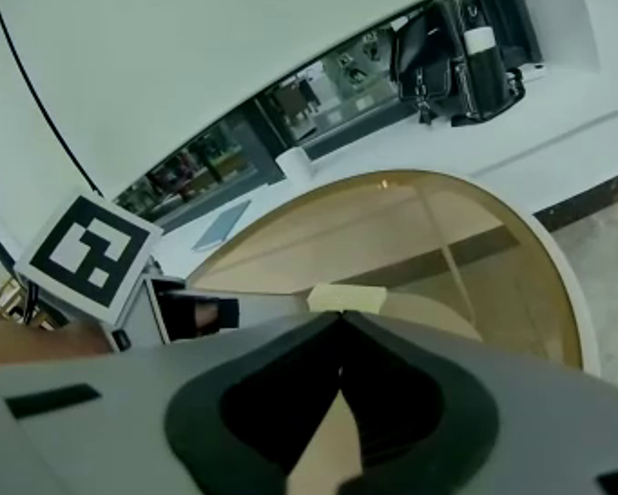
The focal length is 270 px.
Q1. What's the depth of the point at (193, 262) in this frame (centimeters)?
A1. 87.3 centimeters

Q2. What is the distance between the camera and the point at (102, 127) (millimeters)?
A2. 889 millimeters

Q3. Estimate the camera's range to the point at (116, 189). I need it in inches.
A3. 42.5 inches

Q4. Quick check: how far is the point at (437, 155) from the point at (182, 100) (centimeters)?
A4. 76.7 centimeters

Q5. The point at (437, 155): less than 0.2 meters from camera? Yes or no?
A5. no

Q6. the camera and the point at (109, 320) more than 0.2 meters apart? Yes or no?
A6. no

